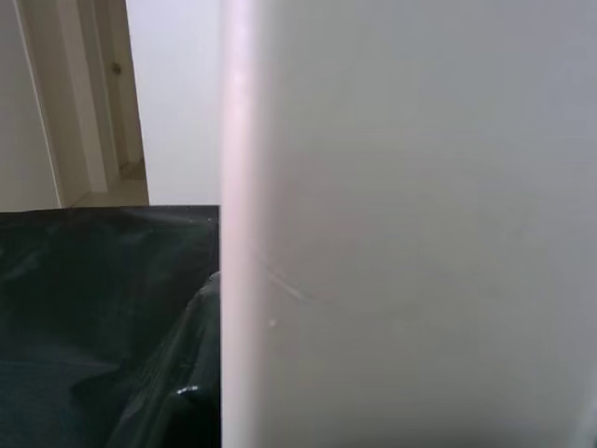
Report the depth value at the spot at (455, 110). Round it.
5 cm
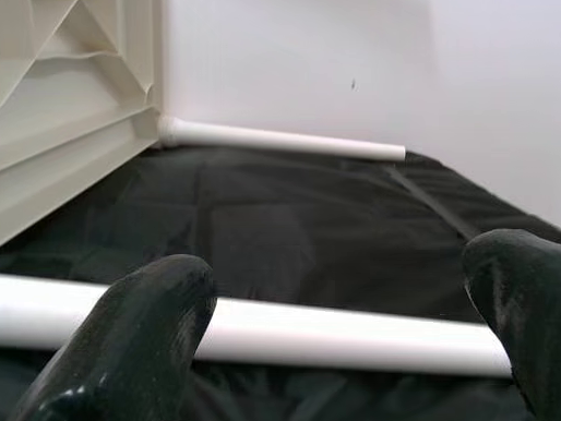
Report the depth value at the spot at (73, 206). Round it.
39 cm
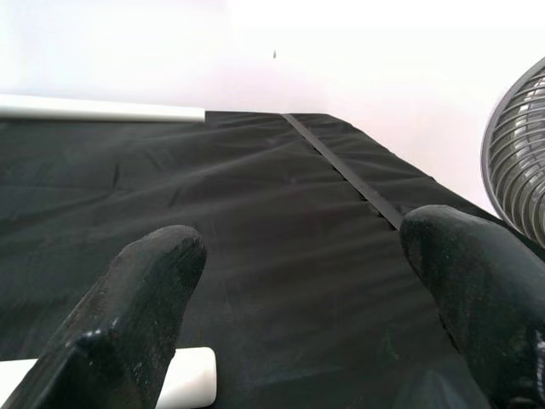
Report the depth value at the spot at (245, 222). Round it.
29 cm
